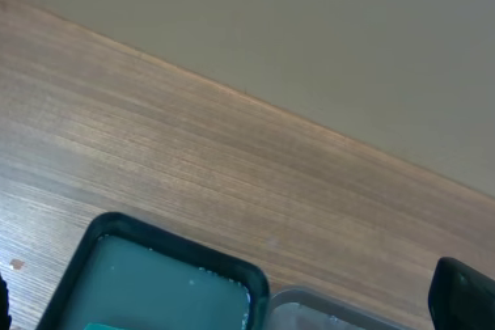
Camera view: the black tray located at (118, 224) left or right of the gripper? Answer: Left.
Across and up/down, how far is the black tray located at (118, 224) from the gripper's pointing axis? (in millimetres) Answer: 103 mm left; 205 mm down.
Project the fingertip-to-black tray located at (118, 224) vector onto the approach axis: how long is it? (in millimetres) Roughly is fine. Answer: 278 mm.
